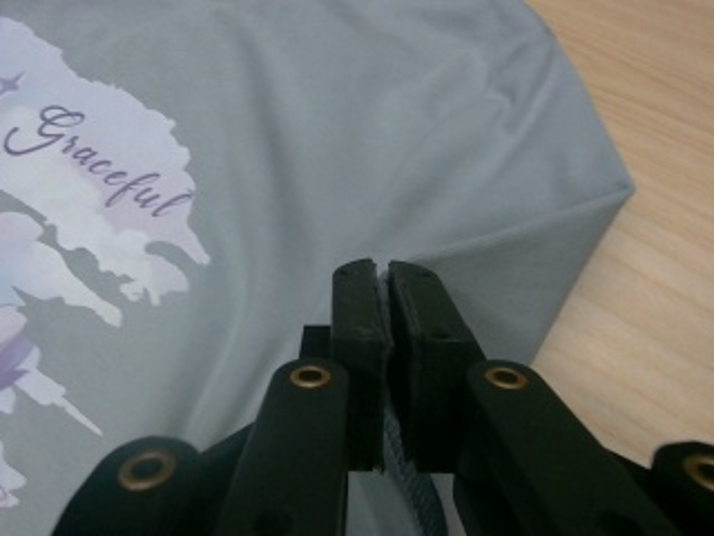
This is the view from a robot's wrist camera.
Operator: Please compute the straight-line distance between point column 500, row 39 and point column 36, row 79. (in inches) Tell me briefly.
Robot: Close to 7.6 in.
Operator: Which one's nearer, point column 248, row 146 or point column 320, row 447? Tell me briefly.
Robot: Point column 320, row 447 is in front.
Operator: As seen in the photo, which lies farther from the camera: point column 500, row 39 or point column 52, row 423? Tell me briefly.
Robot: Point column 500, row 39 is farther.
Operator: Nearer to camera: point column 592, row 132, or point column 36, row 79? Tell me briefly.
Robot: It looks like point column 592, row 132 is nearer.
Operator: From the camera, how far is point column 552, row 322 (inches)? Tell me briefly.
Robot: Its depth is about 6.2 in.
